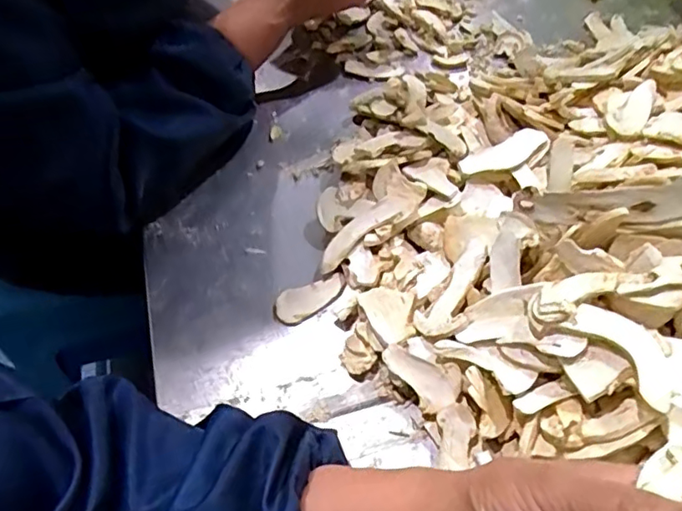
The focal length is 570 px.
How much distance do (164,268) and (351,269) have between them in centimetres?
15.0

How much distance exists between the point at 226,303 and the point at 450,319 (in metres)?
0.17

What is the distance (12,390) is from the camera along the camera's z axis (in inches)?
10.87

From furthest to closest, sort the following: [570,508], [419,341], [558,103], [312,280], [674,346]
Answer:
[558,103]
[312,280]
[419,341]
[674,346]
[570,508]

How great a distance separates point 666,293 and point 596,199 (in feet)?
0.22

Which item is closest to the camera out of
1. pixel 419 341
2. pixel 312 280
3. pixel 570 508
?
pixel 570 508

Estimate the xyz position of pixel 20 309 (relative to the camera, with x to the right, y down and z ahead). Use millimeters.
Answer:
(-370, 62, 679)

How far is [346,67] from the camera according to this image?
0.54 metres

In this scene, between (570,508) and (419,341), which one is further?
(419,341)

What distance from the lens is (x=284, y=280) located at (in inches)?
16.95

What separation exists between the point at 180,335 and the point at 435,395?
0.621 feet

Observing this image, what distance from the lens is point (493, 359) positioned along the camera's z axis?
349mm

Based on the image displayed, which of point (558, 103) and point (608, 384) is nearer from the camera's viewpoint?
point (608, 384)

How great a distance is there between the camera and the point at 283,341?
1.347 ft

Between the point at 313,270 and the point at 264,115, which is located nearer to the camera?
the point at 313,270

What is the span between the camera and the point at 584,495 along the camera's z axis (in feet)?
0.72

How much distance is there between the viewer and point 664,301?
12.26 inches

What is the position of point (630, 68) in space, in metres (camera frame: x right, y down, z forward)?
(0.245, -0.159, 0.475)

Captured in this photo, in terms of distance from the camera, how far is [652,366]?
308mm

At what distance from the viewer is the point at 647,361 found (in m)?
0.31

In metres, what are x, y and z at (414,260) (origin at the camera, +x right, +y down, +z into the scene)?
(0.053, 0.004, 0.413)

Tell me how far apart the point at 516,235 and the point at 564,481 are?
170mm

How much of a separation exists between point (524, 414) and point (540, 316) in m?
0.06
